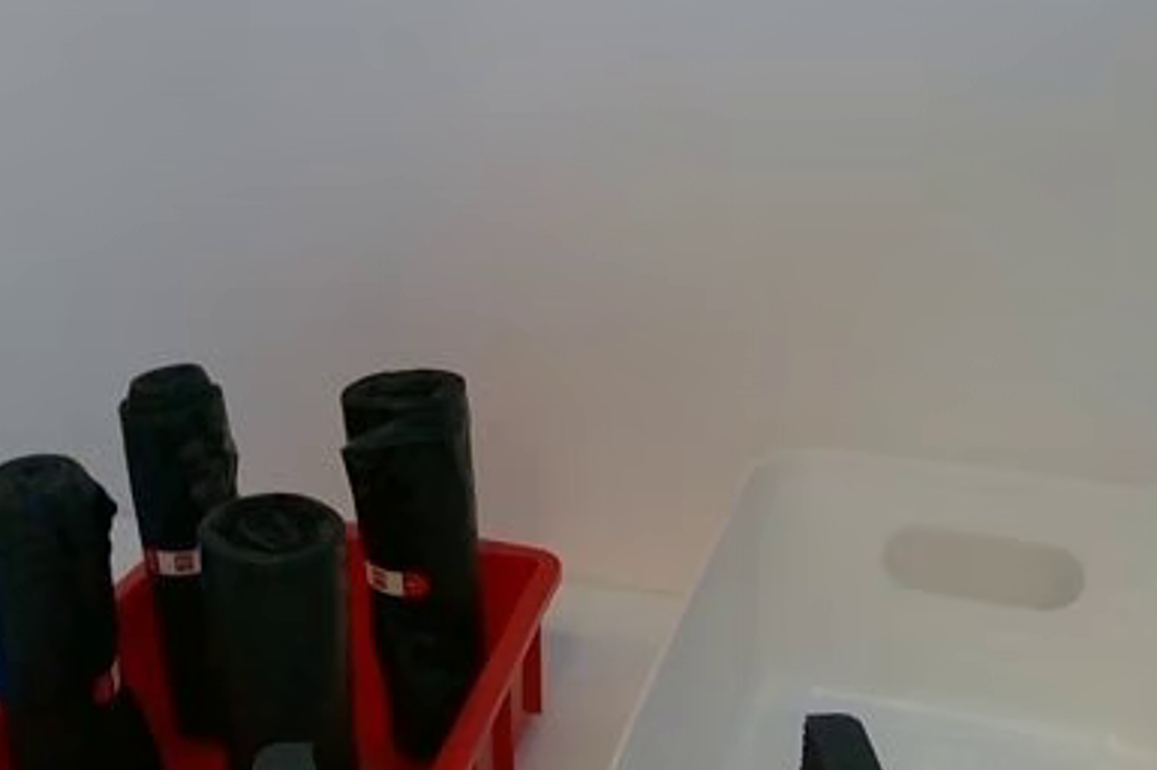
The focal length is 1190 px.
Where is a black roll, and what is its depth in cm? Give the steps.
Pixel: (407, 419)
Endpoints: (368, 569), (475, 560)
Span in the image = √((475 - 368)² + (569 - 560)²) = 107 px
Actual span ≈ 4.2 cm
Distance = focal length · actual span / span in the image = 1190 · 4.2 / 107 = 46.7 cm
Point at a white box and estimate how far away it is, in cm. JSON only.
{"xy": [1083, 669], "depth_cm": 48.5}
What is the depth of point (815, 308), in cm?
54.1
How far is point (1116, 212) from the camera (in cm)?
49.0
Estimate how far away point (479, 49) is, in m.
0.540
